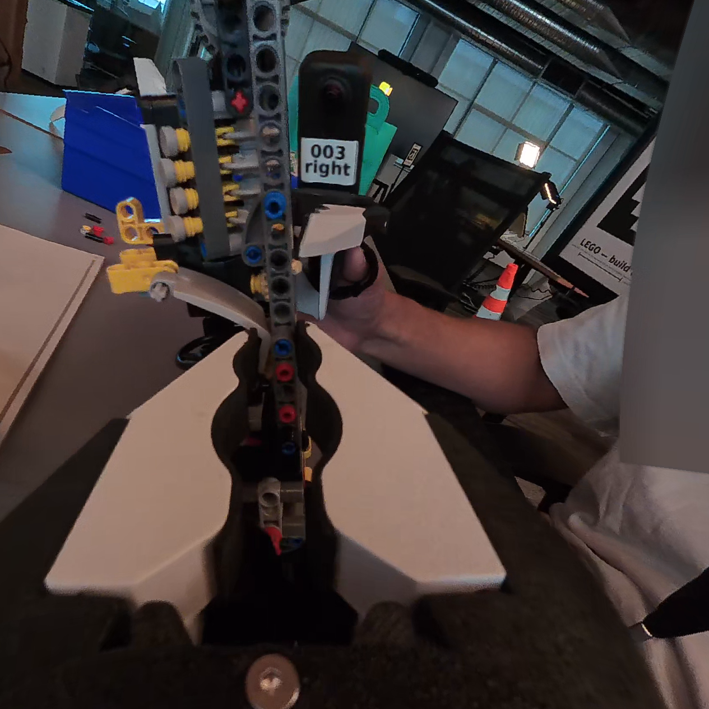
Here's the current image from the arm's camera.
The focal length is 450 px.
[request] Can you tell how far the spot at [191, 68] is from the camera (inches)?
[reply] 4.3
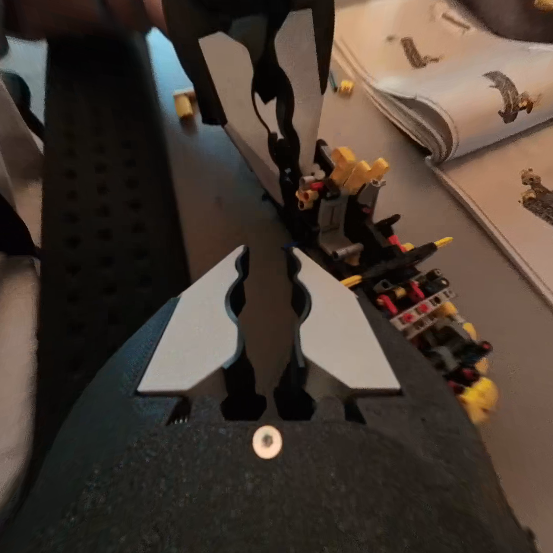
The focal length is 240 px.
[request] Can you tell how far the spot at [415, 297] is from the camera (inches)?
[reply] 6.1
